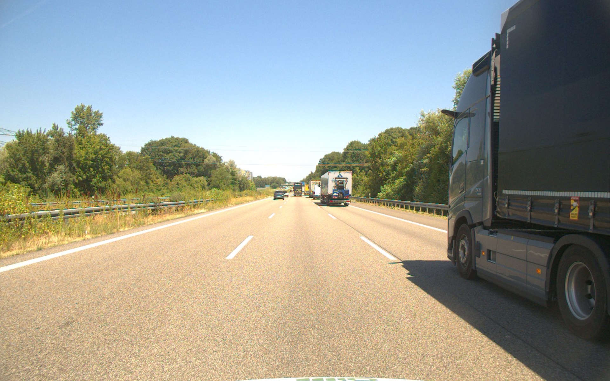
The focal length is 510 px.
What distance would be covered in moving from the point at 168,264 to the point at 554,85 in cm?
791

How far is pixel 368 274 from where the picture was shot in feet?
31.3

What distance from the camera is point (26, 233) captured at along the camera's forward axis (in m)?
15.0

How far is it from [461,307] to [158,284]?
15.7 ft

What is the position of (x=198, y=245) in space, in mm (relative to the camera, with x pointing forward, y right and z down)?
(14577, -3182, 1565)

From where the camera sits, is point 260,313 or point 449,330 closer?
point 449,330

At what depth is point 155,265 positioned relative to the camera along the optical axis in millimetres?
10654

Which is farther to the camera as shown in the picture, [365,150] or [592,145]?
[365,150]

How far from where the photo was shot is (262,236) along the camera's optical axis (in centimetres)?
1730

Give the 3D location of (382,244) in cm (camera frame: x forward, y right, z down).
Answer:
(1512, 216, 160)

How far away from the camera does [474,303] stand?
23.2 feet

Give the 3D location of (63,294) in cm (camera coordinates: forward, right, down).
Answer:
(751, -361, 150)

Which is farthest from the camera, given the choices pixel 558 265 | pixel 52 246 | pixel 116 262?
pixel 52 246

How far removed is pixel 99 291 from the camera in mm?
7772

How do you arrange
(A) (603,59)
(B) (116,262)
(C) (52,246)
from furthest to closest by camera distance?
(C) (52,246)
(B) (116,262)
(A) (603,59)

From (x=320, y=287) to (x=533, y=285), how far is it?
10.3 feet

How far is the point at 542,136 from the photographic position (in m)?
6.40

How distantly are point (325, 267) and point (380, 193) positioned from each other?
61.3 meters

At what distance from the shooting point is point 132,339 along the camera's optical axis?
5.31 m

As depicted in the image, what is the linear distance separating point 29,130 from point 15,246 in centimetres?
5243

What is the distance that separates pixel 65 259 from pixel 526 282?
9234mm

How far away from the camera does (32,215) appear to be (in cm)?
1525

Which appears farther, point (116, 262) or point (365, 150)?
point (365, 150)
